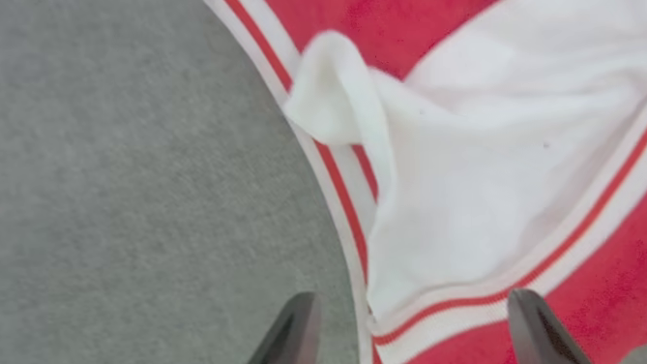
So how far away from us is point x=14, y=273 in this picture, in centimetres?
approx. 18cm

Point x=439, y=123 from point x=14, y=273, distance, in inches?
approx. 6in

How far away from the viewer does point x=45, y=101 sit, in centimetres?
approx. 19cm

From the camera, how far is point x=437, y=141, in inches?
approx. 6in

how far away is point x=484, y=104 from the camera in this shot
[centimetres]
approx. 15cm

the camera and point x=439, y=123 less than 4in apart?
no

